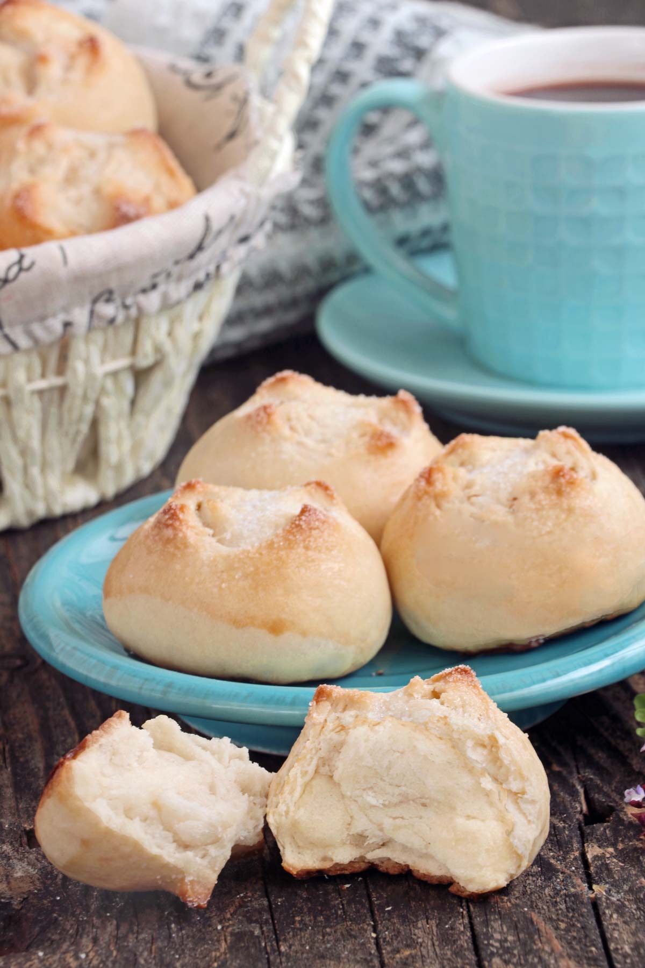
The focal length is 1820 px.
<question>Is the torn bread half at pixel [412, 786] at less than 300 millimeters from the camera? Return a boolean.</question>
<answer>false</answer>
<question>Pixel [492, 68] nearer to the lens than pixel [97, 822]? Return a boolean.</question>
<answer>false</answer>
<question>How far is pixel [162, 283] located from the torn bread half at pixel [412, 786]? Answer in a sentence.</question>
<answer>Measured point to point, pixel [162, 283] and the torn bread half at pixel [412, 786] are 205 millimeters apart.</answer>
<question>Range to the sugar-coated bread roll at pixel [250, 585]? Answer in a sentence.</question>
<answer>Along the camera's viewing axis, the sugar-coated bread roll at pixel [250, 585] is 423 millimeters out.</answer>
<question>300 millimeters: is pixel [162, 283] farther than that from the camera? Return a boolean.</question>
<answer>true</answer>
